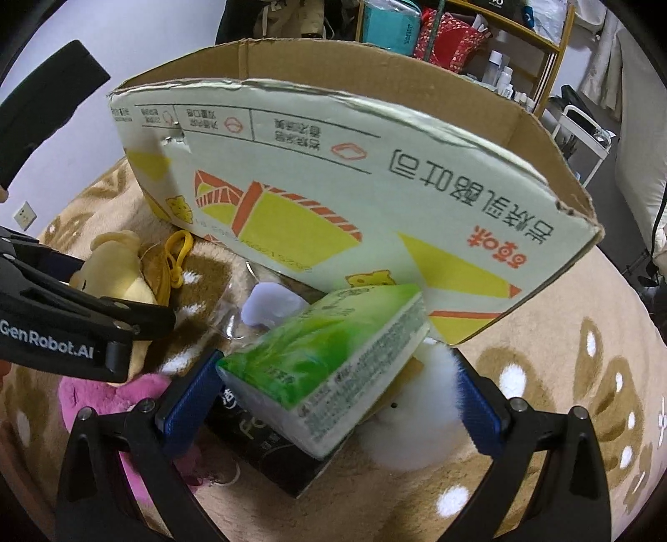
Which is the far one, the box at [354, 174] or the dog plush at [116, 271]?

dog plush

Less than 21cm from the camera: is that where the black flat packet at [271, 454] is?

yes

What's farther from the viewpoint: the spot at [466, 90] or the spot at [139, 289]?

spot at [466, 90]

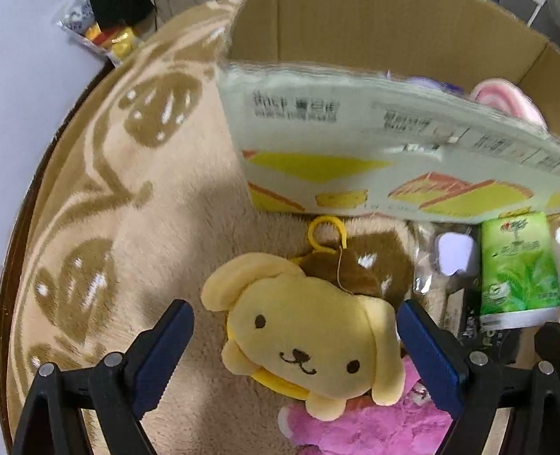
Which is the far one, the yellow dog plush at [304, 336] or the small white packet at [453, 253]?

small white packet

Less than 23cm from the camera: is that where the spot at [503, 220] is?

yes

